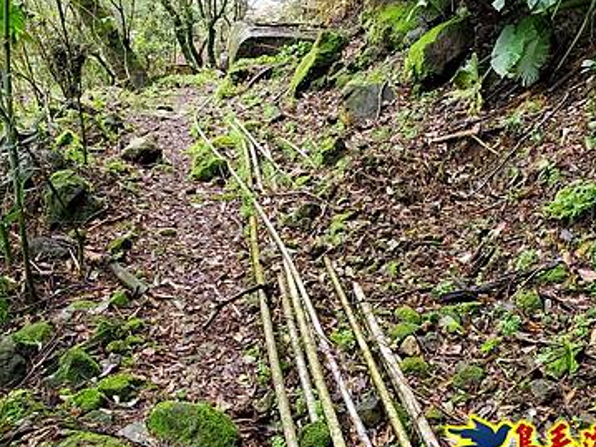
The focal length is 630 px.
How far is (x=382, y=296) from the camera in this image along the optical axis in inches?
106

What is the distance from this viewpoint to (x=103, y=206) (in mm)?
3995

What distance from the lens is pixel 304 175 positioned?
421 cm

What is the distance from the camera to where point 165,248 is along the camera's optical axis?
360 centimetres

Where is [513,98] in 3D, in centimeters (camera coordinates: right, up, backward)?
(116, 67, -347)

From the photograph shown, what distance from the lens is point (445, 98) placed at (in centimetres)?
394

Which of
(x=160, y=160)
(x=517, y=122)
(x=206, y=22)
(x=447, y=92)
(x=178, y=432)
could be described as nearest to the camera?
(x=178, y=432)

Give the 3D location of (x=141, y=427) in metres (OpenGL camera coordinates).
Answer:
(-0.52, -0.68, -2.06)

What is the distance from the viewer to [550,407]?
6.30 feet

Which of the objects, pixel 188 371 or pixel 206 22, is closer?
pixel 188 371

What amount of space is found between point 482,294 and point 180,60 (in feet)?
41.0

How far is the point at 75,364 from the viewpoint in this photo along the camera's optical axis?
2.37 m

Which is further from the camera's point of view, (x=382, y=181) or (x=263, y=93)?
(x=263, y=93)

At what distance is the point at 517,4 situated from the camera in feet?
12.4

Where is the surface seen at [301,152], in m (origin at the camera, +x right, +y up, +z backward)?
(0.02, 0.52, -4.56)

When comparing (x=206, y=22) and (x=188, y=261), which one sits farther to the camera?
(x=206, y=22)

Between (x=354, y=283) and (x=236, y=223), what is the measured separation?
1.25 metres

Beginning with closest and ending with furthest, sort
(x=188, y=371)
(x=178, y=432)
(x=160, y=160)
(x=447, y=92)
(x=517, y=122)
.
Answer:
(x=178, y=432), (x=188, y=371), (x=517, y=122), (x=447, y=92), (x=160, y=160)

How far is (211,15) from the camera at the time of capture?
478 inches

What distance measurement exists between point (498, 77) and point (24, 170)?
8.64ft

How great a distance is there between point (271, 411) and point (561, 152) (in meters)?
1.74

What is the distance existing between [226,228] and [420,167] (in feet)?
3.99

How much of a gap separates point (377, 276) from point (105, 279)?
1394mm
